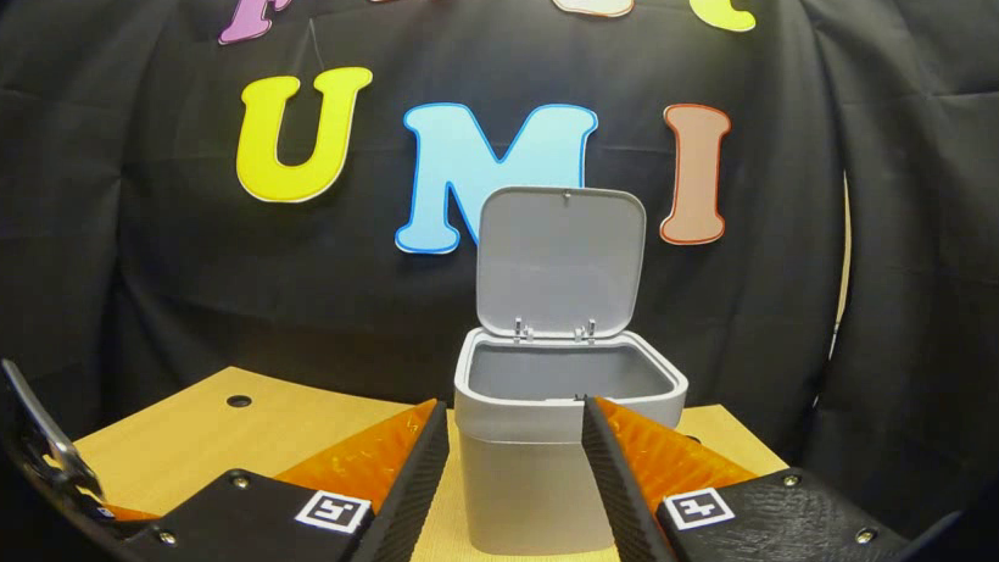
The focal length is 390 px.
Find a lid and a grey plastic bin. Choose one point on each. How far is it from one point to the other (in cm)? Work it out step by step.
Lid: pixel (562, 234), depth ~ 43.1 cm
Grey plastic bin: pixel (551, 352), depth ~ 45.4 cm
Difference in the image plane ~ 16.3 cm
Depth difference = 45.4 - 43.1 = 2.3 cm
Total distance = sqrt(difference in the image plane**2 + depth difference**2) = sqrt(16.3**2 + 2.3**2) = 16.5 cm
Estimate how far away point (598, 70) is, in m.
0.65
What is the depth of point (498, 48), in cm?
65.1
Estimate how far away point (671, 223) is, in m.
0.68
